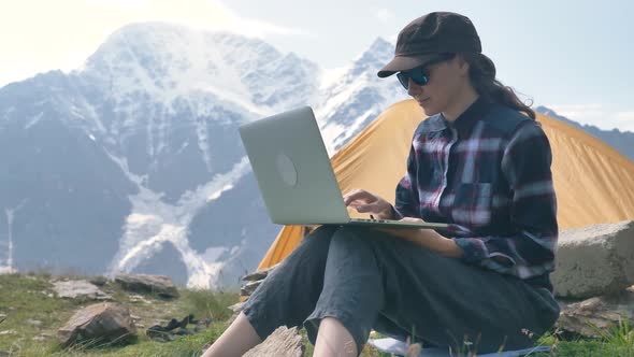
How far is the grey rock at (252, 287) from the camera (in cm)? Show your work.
Opposite edges: (244, 296), (261, 280)
Real size ≈ 20.9 cm
Size in pixels = √((261 - 244)² + (296 - 280)²) = 23 px
Focal length ≈ 680 px
Depth = focal length · real size / size in pixels = 680 · 20.9 / 23 = 617.9 cm
